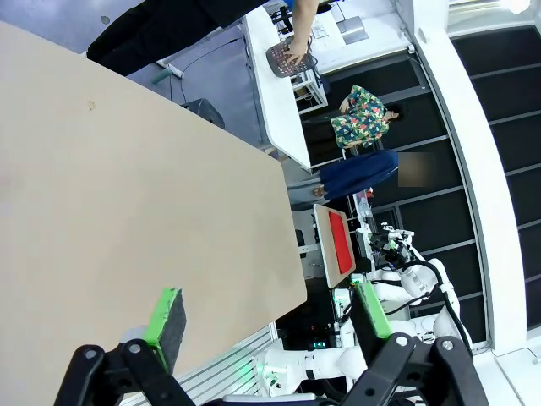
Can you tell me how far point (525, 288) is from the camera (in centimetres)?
290.3

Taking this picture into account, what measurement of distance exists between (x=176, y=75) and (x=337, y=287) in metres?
2.104

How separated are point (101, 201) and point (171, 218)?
0.565 ft

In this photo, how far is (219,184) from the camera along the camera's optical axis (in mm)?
805

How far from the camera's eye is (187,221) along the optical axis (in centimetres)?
64.7

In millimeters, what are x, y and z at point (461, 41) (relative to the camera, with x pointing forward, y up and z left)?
(3298, 2379, -2749)

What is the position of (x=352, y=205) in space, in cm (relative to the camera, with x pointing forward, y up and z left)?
(432.1, 2.7, -119.4)

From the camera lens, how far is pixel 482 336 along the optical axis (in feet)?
10.770

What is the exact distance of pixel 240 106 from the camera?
3.210 m

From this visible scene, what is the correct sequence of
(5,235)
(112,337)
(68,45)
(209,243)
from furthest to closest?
1. (68,45)
2. (209,243)
3. (112,337)
4. (5,235)

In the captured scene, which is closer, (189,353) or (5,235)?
(5,235)

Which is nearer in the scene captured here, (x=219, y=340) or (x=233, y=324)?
(x=219, y=340)

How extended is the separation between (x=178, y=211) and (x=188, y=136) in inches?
7.98

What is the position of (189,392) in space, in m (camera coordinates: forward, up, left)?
(0.682, -0.482, 0.207)

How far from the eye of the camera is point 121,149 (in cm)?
51.2

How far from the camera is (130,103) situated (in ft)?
1.810

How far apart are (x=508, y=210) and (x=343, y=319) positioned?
2.825m

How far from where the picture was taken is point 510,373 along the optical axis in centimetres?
240.9

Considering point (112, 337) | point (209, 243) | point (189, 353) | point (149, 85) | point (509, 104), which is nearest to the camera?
point (112, 337)

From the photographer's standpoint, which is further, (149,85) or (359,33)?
(359,33)

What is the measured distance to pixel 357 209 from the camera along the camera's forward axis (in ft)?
13.428

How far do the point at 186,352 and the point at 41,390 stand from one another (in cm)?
30.8

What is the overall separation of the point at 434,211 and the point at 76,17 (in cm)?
428.6
